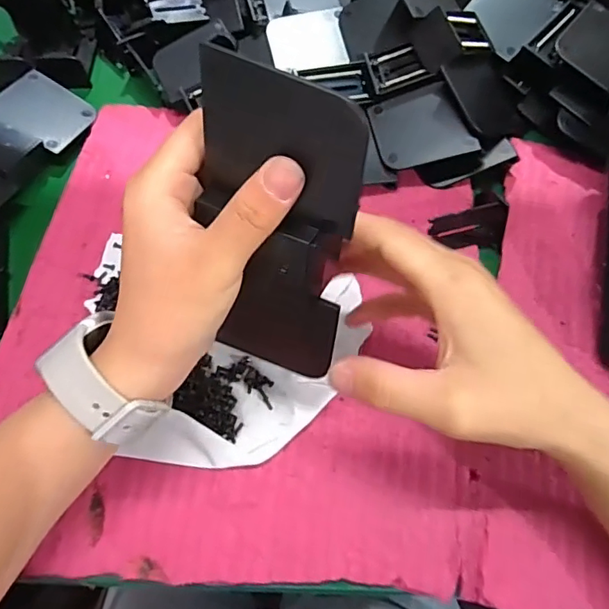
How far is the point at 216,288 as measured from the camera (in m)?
0.211

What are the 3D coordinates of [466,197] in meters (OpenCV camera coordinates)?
(0.126, -0.084, 0.381)

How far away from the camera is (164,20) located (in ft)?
1.413

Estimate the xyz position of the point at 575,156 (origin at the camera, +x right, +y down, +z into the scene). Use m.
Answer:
(0.224, -0.123, 0.395)

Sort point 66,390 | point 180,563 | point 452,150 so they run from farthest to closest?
point 452,150, point 180,563, point 66,390

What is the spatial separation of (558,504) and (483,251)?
0.166m

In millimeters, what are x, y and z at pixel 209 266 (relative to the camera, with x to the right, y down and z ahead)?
(-38, -17, 206)

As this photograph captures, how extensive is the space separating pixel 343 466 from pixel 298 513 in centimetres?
3.5

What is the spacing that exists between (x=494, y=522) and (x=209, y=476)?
16.3 centimetres

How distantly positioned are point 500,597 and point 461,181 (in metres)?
0.268

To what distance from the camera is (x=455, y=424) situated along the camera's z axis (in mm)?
206

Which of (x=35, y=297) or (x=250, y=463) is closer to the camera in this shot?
(x=250, y=463)

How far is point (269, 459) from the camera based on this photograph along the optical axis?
0.320 metres

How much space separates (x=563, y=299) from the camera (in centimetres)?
35.5

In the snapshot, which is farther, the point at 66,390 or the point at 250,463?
the point at 250,463

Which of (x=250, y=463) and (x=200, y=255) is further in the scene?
(x=250, y=463)

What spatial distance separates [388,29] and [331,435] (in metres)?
0.311

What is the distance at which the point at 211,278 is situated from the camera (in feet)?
0.681

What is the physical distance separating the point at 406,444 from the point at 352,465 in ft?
0.113

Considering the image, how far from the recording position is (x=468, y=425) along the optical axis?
20.7cm

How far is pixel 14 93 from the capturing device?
1.316ft

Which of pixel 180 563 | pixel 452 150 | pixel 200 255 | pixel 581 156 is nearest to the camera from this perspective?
pixel 200 255

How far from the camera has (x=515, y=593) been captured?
28.5 centimetres
